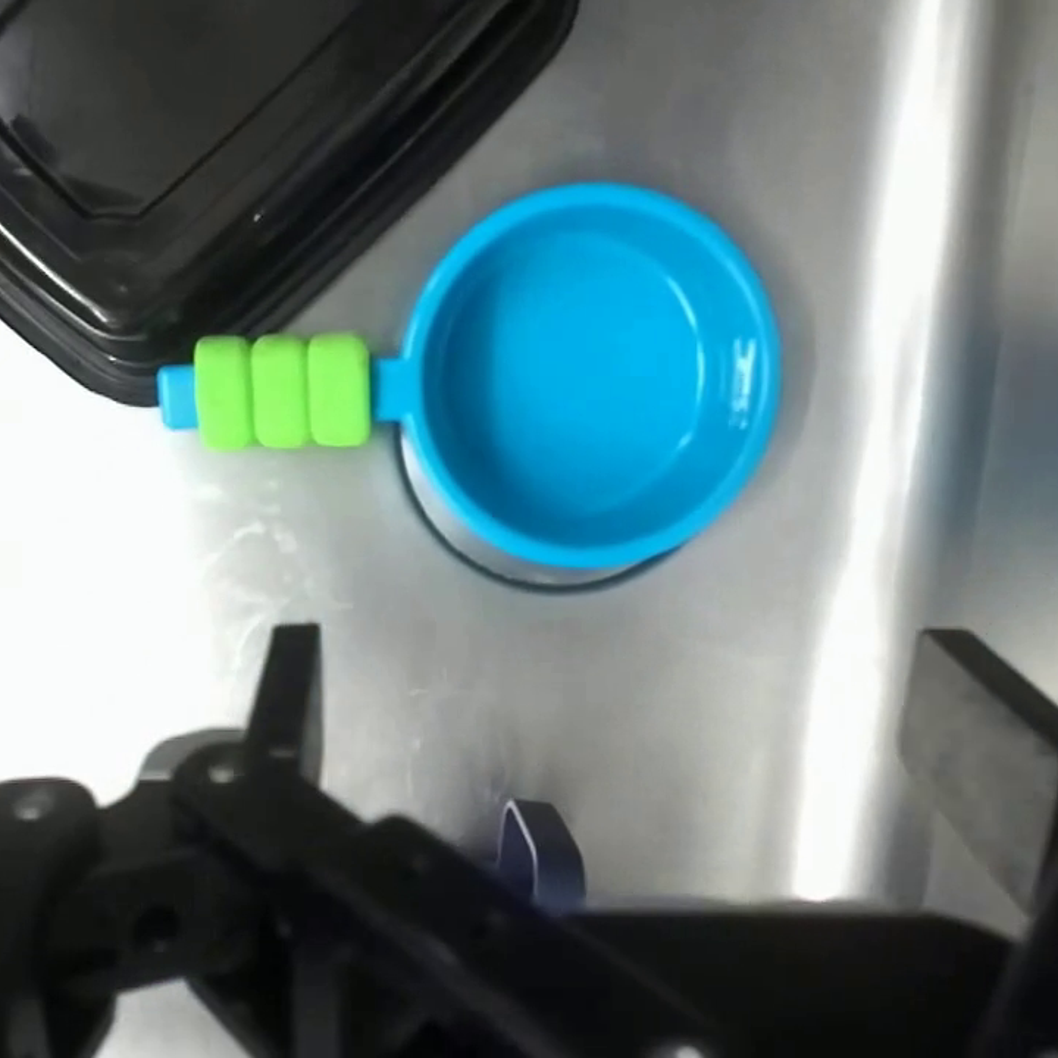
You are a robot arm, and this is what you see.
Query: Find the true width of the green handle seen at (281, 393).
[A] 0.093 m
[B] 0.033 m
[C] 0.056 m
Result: B
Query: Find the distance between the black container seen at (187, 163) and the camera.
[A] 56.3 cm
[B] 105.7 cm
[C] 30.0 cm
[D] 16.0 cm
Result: C
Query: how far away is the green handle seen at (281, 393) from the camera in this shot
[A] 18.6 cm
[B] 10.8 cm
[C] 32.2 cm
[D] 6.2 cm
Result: C
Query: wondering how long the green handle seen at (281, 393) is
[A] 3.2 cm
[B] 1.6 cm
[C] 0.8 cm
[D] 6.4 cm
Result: D
